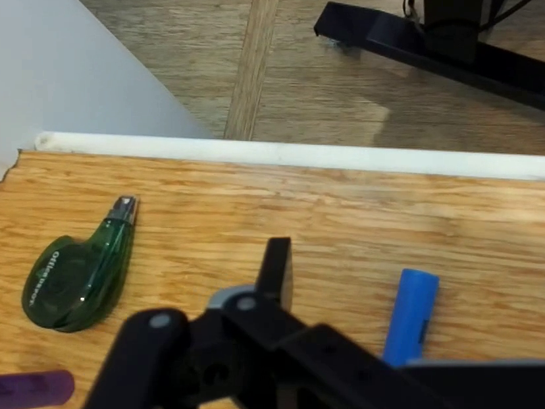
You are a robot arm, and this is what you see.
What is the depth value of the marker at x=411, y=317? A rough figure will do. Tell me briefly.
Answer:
Around 22 cm.
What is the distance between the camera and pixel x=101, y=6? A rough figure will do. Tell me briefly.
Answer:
The camera is 146 cm from pixel x=101, y=6.
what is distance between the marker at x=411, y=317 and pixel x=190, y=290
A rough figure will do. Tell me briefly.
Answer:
Around 12 cm, point to point.
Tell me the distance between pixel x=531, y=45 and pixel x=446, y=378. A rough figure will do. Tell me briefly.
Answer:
About 113 cm.
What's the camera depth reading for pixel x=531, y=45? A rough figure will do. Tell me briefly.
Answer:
Roughly 101 cm from the viewpoint.
